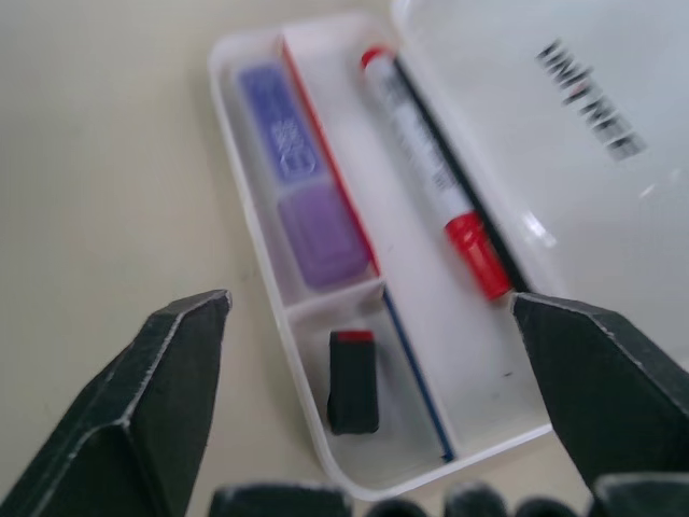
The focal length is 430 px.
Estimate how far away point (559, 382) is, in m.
0.083
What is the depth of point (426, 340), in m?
0.152
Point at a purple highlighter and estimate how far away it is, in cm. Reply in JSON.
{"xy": [328, 248], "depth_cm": 15.7}
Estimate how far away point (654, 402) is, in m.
0.061
